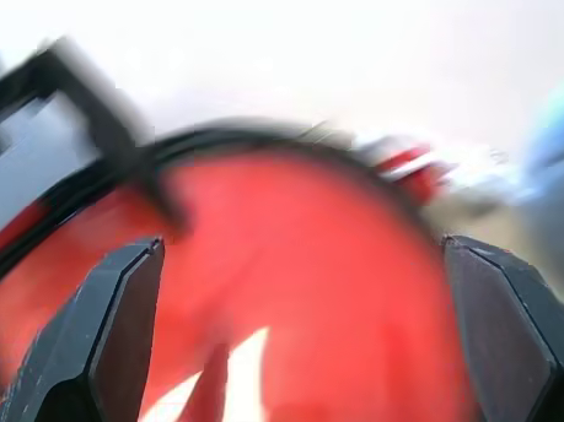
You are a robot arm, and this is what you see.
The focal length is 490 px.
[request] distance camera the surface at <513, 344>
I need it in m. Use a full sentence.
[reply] Seen from the camera, the surface at <513, 344> lies at a depth of 0.09 metres.
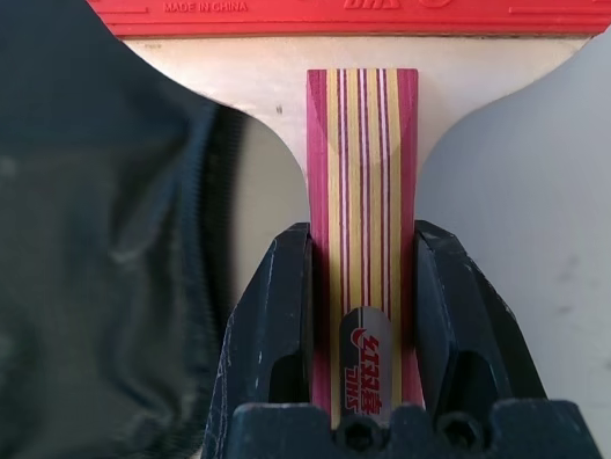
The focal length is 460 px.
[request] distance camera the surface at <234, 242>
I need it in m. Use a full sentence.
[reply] Seen from the camera, the surface at <234, 242> lies at a depth of 0.16 metres.
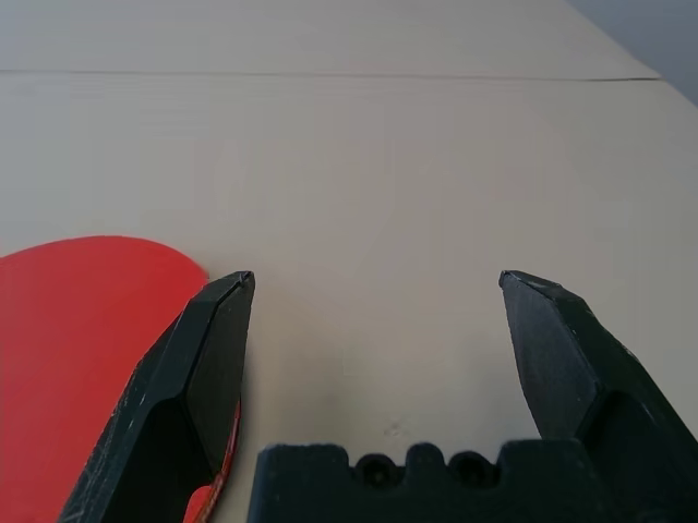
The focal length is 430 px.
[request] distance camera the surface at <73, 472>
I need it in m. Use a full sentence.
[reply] Seen from the camera, the surface at <73, 472> lies at a depth of 0.13 metres.
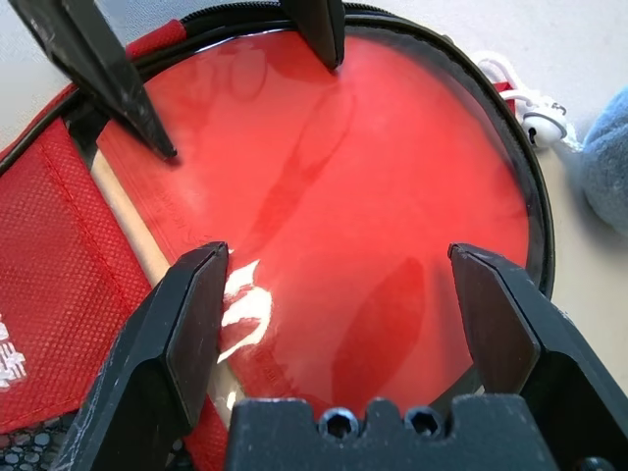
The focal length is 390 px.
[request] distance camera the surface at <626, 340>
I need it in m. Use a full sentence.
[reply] Seen from the camera, the surface at <626, 340> lies at a depth of 0.15 metres.
